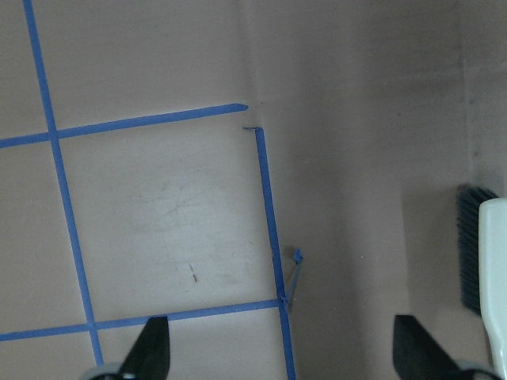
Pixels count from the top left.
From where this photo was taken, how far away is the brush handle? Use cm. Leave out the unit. 37.6
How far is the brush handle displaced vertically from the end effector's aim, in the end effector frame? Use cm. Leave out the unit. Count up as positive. +1.4
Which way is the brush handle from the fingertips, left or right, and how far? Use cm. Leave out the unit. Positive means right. +23.1
